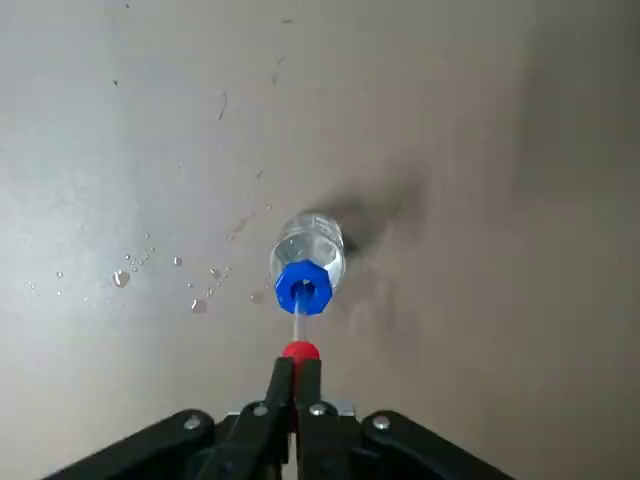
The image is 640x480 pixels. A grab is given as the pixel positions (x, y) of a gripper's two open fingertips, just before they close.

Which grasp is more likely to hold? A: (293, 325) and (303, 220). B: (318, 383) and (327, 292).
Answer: A

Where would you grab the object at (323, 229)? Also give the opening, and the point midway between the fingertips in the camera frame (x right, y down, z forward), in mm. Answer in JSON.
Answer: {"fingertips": [[262, 272], [354, 274]], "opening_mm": 63, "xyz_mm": [-9, 22, 263]}

